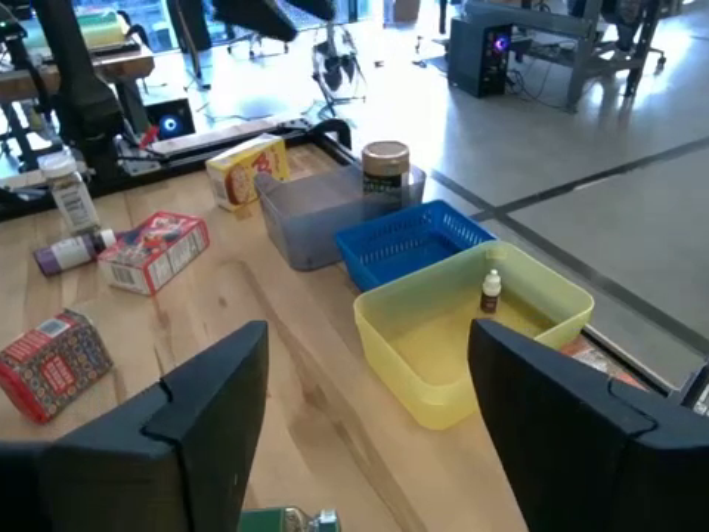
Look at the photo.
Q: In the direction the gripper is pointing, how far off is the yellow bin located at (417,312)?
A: 34.3 centimeters ahead.
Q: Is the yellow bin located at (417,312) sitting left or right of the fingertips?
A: From what I can see, right.
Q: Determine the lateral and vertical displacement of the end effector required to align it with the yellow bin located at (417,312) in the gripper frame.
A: Move the gripper 7.3 centimeters to the right and 16.1 centimeters down.
